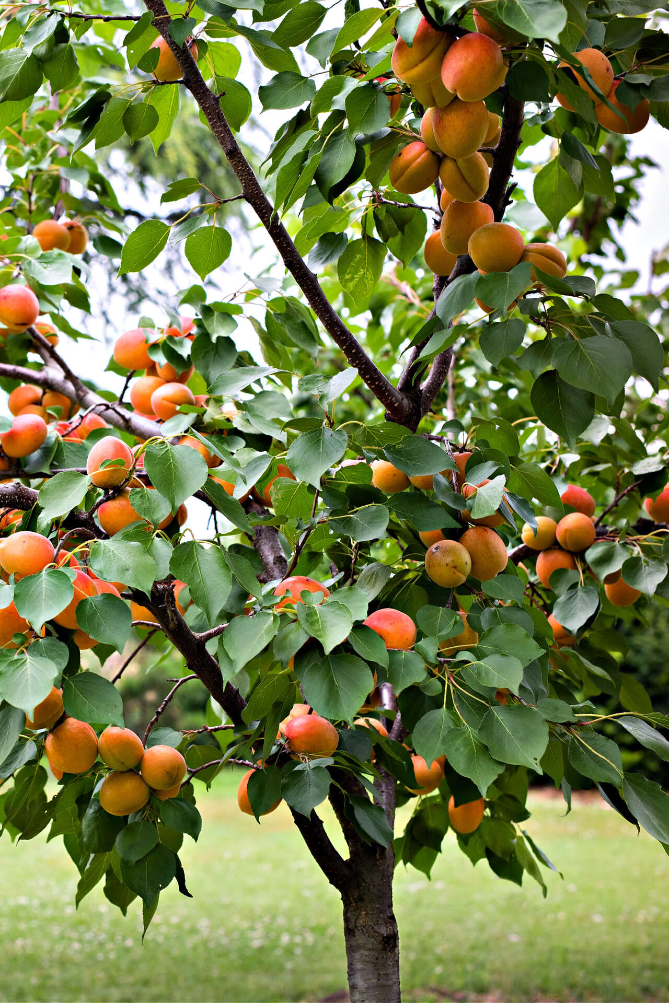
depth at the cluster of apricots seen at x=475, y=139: 860 mm
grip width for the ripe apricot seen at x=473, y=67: 46 mm
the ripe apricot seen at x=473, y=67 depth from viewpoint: 796 mm
